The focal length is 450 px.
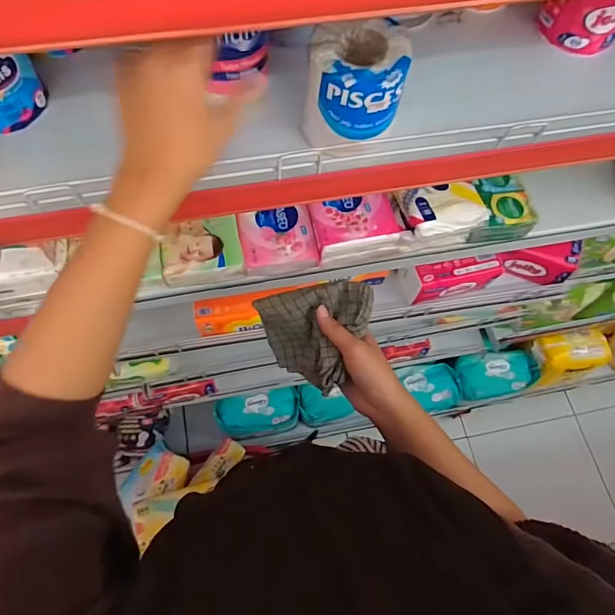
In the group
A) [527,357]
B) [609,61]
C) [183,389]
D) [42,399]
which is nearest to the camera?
[42,399]

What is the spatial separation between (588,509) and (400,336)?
1.21 m

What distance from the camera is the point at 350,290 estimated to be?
46.4cm

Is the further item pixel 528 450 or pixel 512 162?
pixel 528 450

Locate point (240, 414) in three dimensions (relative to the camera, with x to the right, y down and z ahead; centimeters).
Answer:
(-18.7, 29.9, 125.0)

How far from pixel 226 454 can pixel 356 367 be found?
0.85 meters

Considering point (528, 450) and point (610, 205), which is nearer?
point (610, 205)

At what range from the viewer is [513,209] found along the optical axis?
64.6cm

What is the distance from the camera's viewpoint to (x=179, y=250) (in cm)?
60.7

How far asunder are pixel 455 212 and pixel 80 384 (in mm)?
492

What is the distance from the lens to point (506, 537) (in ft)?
0.95

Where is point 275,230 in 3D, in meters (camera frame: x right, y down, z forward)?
(-0.045, -0.108, 0.635)

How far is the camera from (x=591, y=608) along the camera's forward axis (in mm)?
244

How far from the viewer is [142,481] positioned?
115.2cm

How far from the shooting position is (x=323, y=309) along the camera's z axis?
1.528 feet

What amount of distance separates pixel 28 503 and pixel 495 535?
0.29 meters

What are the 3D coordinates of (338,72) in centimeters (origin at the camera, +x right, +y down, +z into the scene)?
(2.6, -20.1, 39.1)

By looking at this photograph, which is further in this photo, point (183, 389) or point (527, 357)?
point (527, 357)

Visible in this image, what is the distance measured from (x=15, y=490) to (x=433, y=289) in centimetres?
67.6

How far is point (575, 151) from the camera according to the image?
75.5cm

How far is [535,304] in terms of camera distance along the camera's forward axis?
42.72 inches

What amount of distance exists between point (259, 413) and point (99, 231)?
3.225ft

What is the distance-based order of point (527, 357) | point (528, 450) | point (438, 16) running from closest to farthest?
point (438, 16)
point (527, 357)
point (528, 450)
